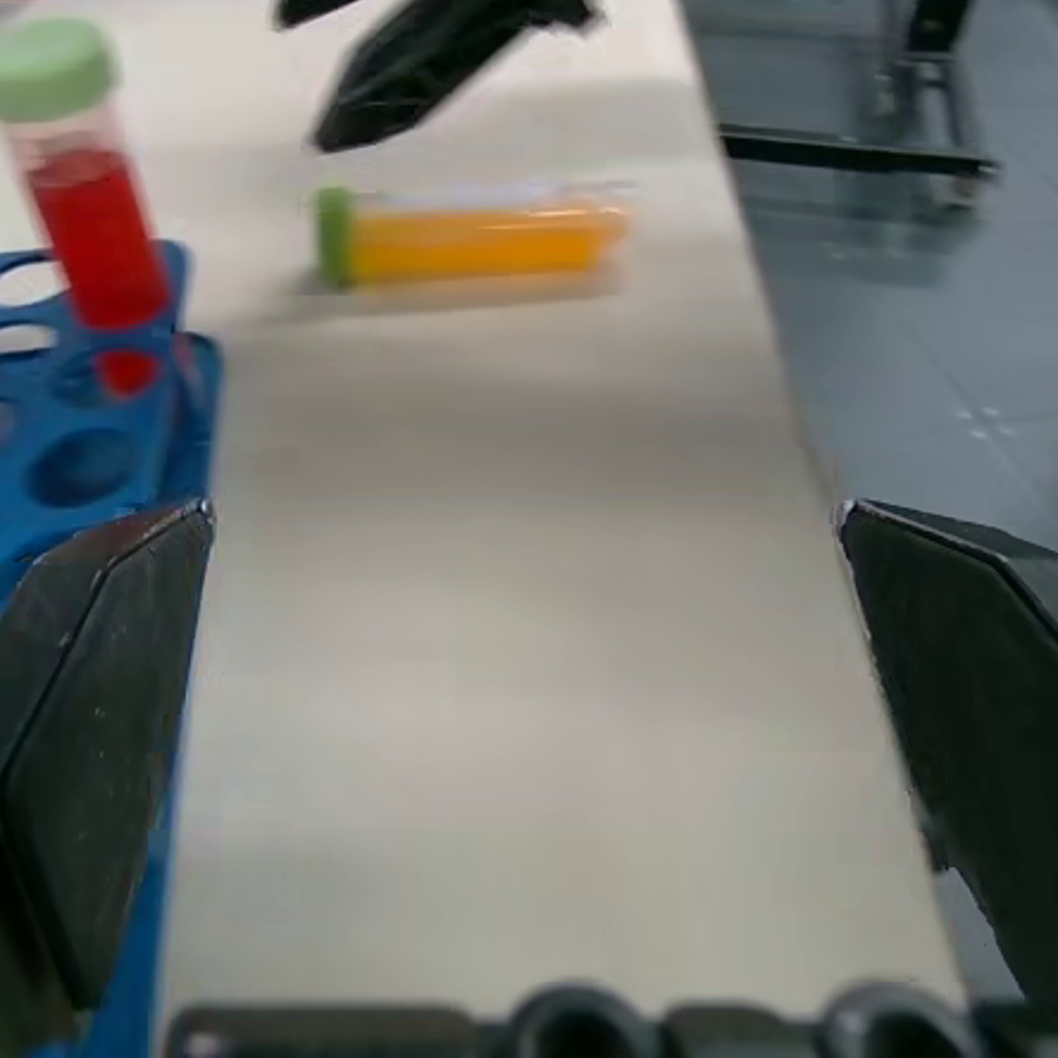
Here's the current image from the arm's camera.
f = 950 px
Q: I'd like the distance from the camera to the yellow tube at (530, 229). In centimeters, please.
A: 33.2 cm
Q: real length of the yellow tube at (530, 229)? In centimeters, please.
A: 10.9 cm
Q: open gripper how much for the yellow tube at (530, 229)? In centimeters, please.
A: 3.0 cm
